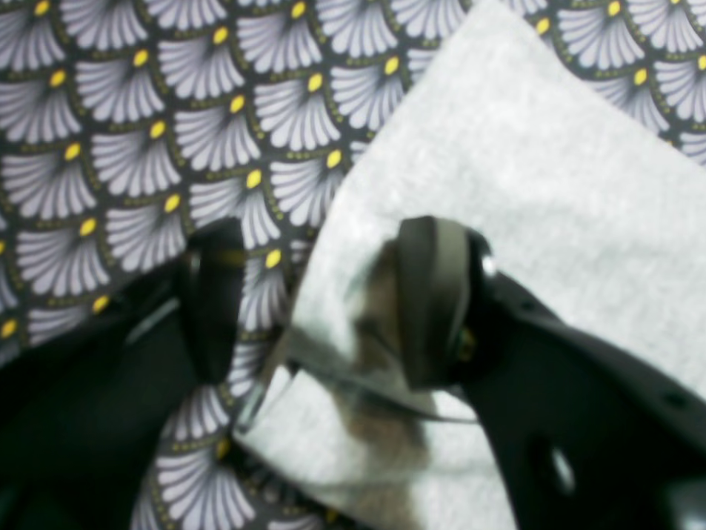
1. Could you work out the distance between the spot at pixel (426, 224) and the spot at pixel (58, 101), in millimeters?
approximately 128 mm
2. Camera distance of the spot at pixel (25, 279), in millimeters?
approximately 120 mm
3. Need the camera-distance difference: the spot at pixel (673, 290) minus the spot at pixel (426, 224). Answer in millimeters.
approximately 43 mm
4. is the camera less than 74 mm away from the spot at pixel (401, 126)
nope
5. Estimate the camera's range to the spot at pixel (254, 43). Answer in millimeters.
approximately 138 mm
